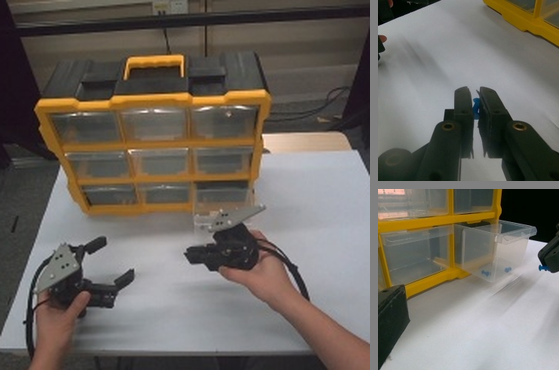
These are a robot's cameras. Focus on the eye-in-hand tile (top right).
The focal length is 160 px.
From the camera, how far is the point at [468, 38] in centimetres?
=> approximately 28.4 centimetres
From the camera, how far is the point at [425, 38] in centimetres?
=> approximately 30.2 centimetres
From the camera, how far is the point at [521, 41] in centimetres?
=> approximately 25.9 centimetres
